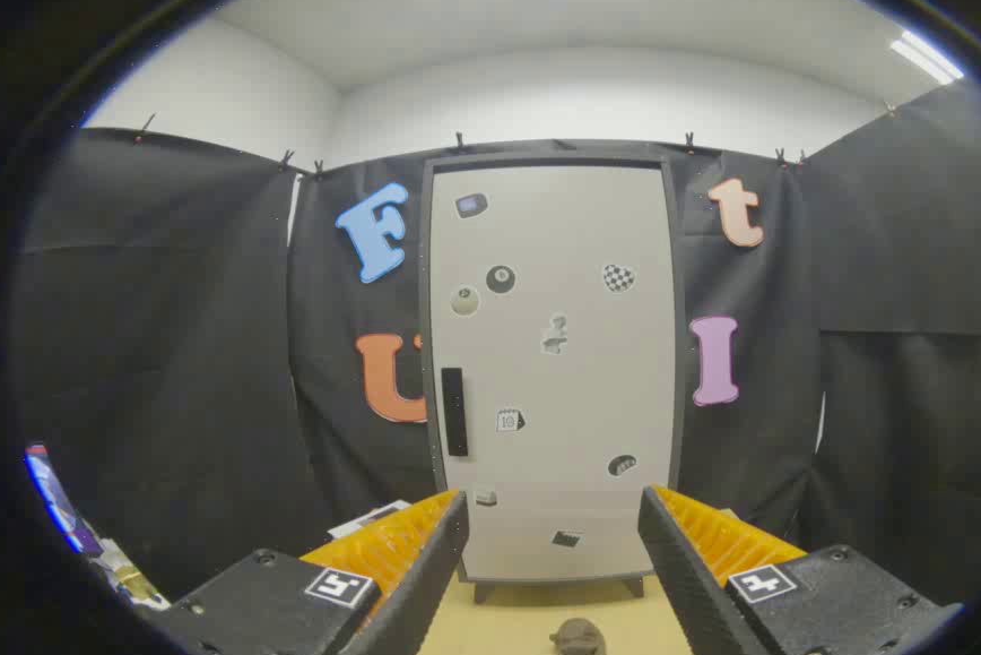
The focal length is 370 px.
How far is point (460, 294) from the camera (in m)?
0.519
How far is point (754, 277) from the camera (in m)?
1.051
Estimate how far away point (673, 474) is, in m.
0.552
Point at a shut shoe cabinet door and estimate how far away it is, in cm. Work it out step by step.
Location: (554, 369)
Opposite edges: (431, 376), (675, 368)
Apparent size = √((675 - 431)² + (376 - 368)²) = 244 px
Real size ≈ 36.3 cm
Distance from the camera = focal length · real size / apparent size = 370 · 36.3 / 244 = 55.0 cm
